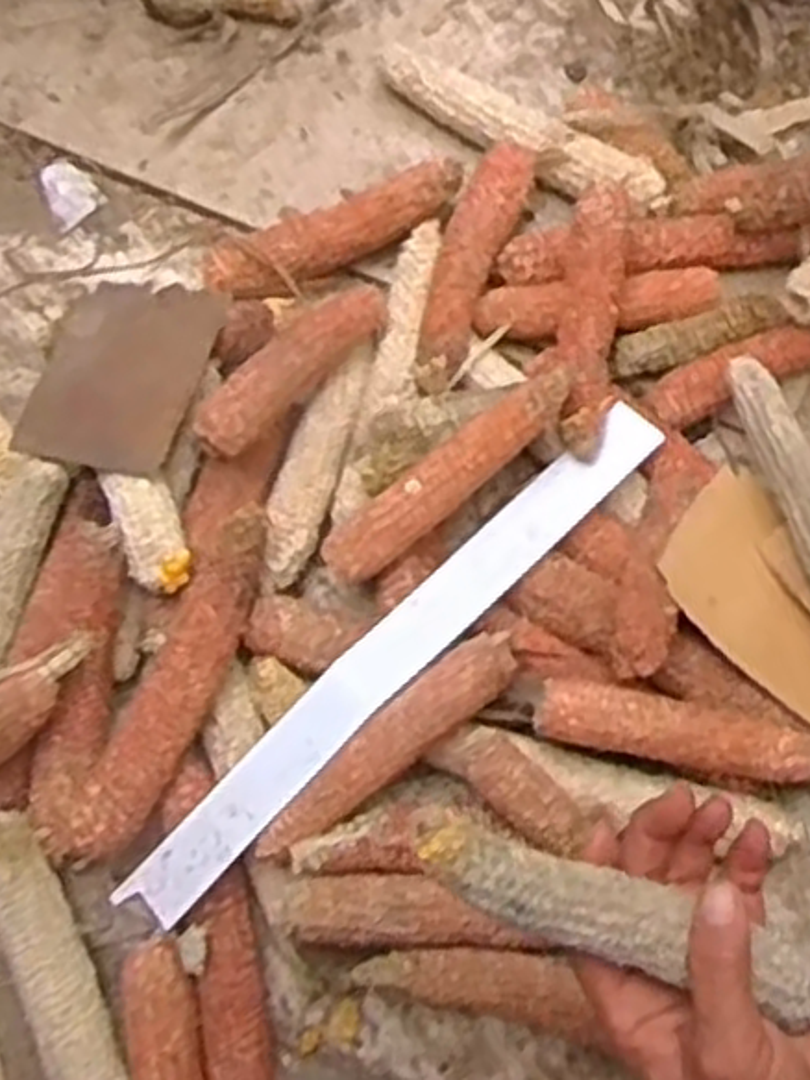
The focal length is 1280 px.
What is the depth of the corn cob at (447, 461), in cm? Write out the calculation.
Opposite edges: (329, 571), (569, 375)
True size ~ 14.5 cm
Apparent size = sqrt((569 - 329)**2 + (571 - 375)**2) = 310 px
Depth = focal length * true size / apparent size = 1280 * 14.5 / 310 = 59.9 cm
